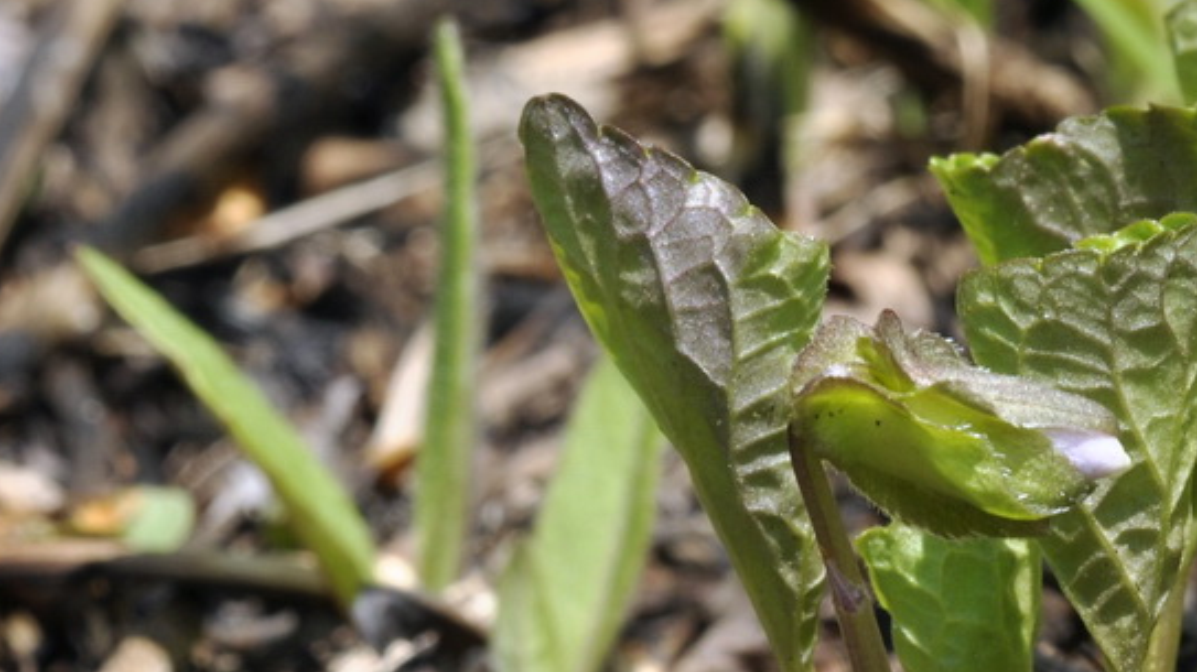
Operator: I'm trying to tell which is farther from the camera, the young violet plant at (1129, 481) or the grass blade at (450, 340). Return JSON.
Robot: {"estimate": "grass blade"}
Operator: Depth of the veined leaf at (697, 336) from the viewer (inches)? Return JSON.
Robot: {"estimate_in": 7.5}
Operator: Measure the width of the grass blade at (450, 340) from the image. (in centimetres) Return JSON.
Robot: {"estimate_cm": 0.3}
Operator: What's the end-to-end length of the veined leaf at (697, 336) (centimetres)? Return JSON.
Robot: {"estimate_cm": 3.3}
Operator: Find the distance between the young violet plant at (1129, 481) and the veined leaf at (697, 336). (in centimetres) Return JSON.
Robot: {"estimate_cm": 2.5}
